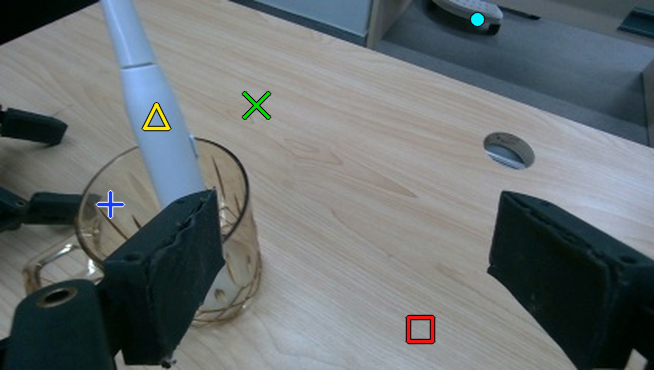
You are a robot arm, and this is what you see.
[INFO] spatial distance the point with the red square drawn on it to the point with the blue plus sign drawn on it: 20.0 cm
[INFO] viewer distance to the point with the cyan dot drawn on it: 151.9 cm
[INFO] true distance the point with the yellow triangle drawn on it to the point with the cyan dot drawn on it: 173.0 cm
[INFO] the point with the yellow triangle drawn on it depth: 14.7 cm
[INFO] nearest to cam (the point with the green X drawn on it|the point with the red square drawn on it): the point with the red square drawn on it
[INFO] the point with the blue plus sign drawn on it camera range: 16.6 cm
